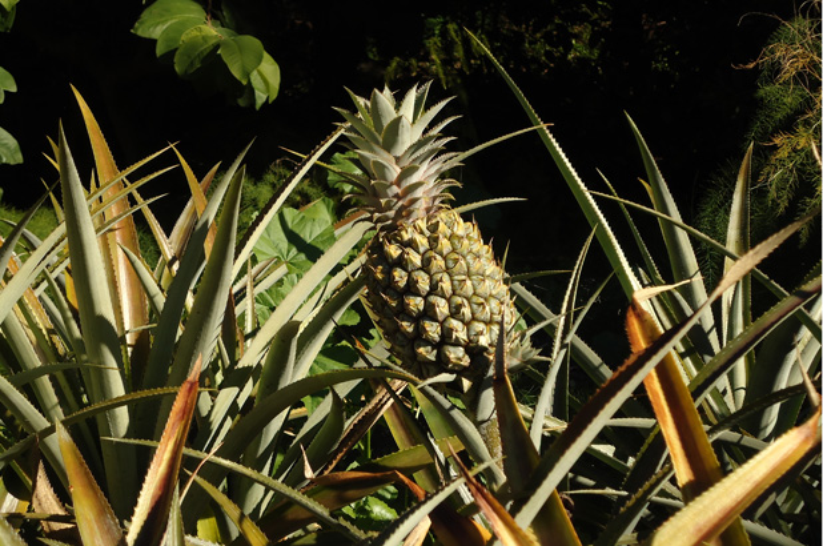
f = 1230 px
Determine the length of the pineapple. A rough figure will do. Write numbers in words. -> Twenty-eight centimetres
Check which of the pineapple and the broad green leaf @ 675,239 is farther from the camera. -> The broad green leaf
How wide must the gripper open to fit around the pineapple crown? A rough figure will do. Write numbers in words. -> Thirteen centimetres
